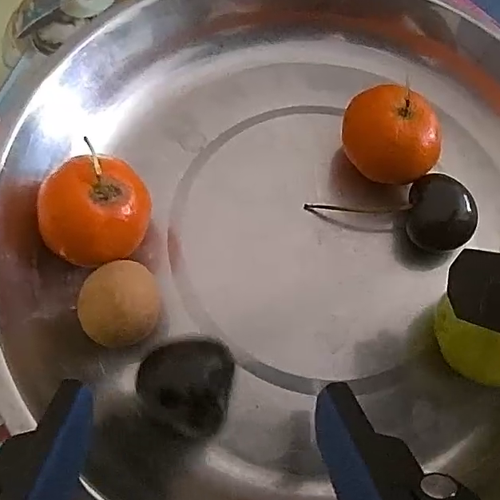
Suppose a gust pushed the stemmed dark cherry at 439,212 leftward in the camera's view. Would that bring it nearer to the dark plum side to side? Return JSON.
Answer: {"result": "yes"}
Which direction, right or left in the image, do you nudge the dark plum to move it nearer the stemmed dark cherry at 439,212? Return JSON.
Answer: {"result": "right"}
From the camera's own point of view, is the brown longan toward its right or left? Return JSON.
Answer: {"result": "left"}
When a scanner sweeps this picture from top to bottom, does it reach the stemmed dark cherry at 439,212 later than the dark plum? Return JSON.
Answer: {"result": "no"}
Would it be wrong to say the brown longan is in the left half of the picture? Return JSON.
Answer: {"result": "no"}
